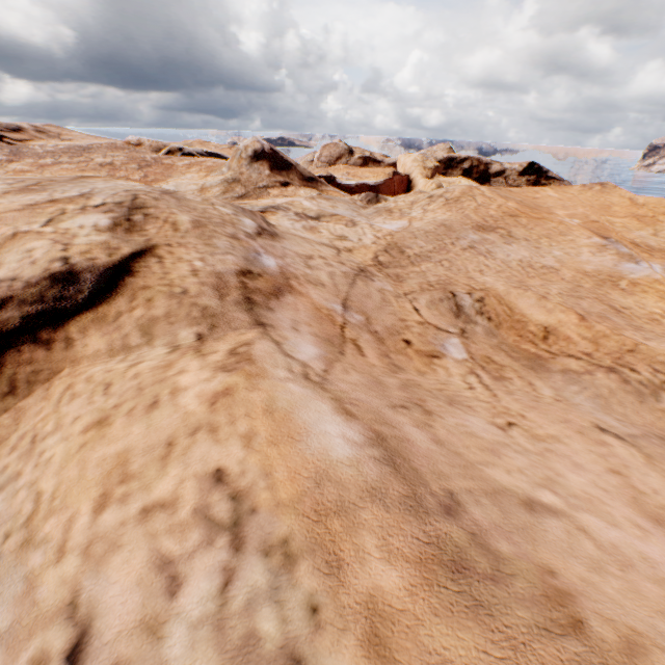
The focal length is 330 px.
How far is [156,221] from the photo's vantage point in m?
5.45

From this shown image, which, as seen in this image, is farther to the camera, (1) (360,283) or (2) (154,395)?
(1) (360,283)

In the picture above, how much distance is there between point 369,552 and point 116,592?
4.31ft

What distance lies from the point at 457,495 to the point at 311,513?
89 centimetres

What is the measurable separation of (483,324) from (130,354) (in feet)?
19.8

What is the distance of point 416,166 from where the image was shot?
4322cm

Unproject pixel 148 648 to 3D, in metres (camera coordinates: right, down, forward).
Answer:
(-0.82, 1.41, 1.48)

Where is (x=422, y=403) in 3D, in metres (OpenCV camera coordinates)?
(0.93, 0.74, 3.45)

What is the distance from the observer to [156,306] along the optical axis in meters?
4.00

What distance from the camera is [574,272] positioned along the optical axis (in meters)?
8.36

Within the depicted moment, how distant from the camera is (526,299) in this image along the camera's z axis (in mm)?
7160

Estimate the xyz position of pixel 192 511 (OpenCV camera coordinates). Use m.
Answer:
(-0.81, 1.04, 1.94)

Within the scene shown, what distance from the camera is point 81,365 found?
11.9 feet

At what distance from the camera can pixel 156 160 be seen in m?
22.2

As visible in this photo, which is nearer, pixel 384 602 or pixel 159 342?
pixel 384 602

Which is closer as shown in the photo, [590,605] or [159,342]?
[590,605]

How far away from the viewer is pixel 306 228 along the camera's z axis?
8.95 metres

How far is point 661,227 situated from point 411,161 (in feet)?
128

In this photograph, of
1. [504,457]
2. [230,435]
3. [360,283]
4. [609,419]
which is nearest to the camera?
[230,435]

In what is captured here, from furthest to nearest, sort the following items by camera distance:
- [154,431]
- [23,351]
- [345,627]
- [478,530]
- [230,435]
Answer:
[23,351], [154,431], [230,435], [478,530], [345,627]

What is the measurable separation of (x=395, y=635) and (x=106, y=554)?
5.31 ft

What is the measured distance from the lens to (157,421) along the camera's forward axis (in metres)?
2.56

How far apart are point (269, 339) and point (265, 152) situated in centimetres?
2013
